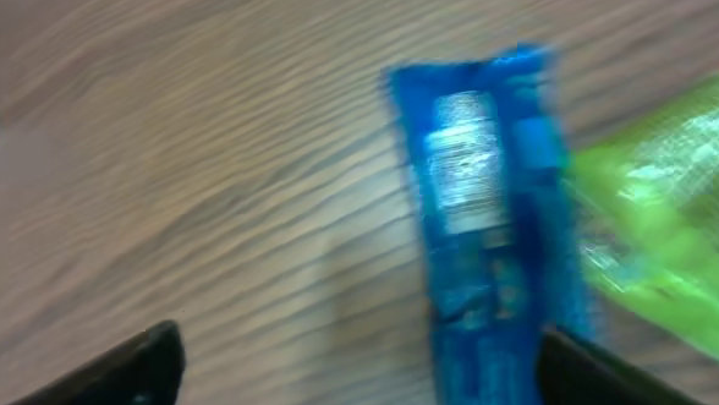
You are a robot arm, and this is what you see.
* **the spot at pixel (225, 277) range from camera:** 0.185 m
* **depth difference (the spot at pixel (242, 116) farther than the spot at pixel (406, 107)):** 0.041 m
* **the spot at pixel (225, 277) to the spot at pixel (406, 107) dist:** 0.113 m
* **farther item, the spot at pixel (654, 365) vs the spot at pixel (84, 272):** the spot at pixel (84, 272)
